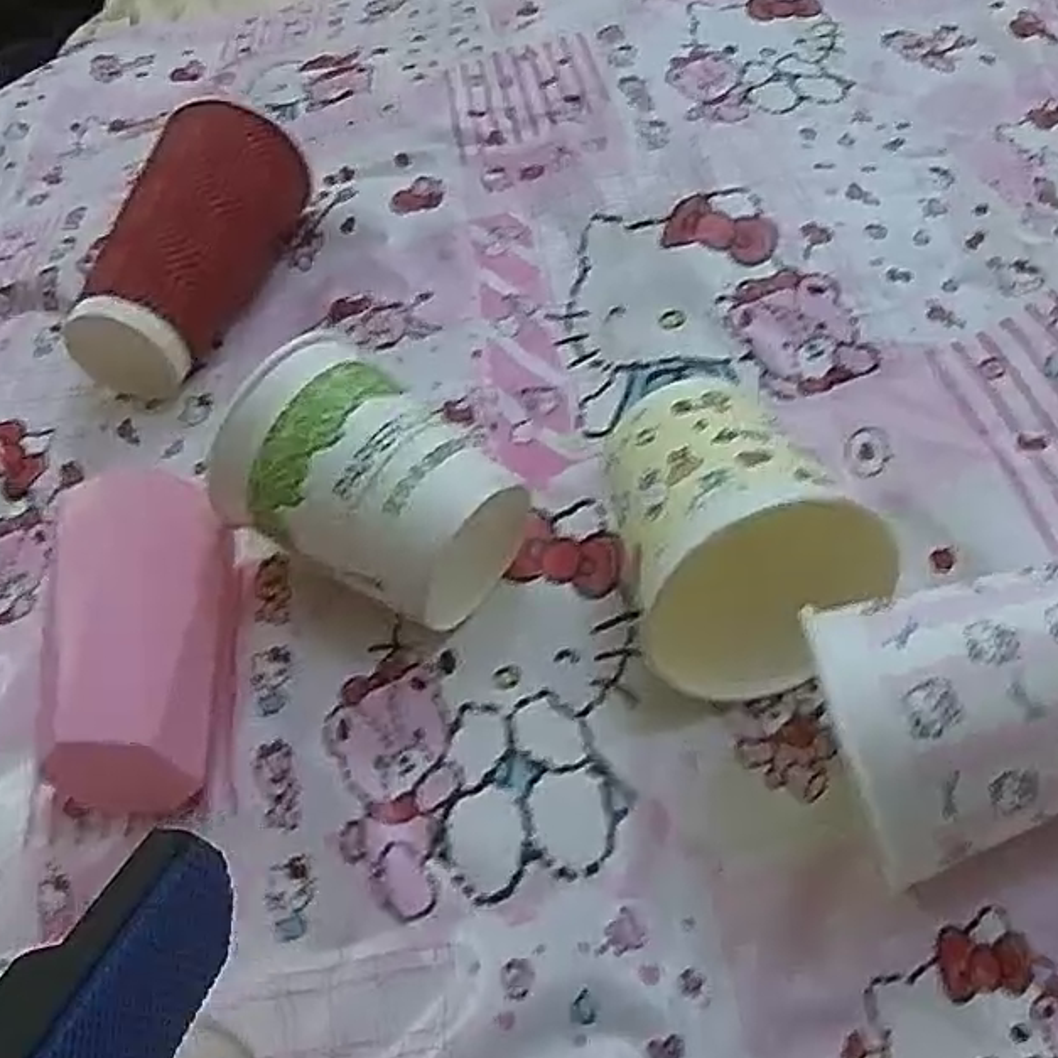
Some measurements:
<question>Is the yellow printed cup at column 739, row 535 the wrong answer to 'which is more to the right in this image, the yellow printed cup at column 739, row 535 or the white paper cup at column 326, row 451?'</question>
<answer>no</answer>
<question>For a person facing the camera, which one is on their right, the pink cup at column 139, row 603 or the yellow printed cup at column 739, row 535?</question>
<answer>the pink cup</answer>
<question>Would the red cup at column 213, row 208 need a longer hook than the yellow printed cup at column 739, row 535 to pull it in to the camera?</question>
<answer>yes</answer>
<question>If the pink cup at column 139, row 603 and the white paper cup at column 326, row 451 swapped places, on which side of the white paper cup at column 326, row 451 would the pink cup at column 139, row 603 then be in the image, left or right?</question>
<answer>right</answer>
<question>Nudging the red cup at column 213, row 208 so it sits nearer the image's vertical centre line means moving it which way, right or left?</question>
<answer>right</answer>
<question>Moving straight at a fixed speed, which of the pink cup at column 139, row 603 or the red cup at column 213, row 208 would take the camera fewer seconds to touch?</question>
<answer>the pink cup</answer>
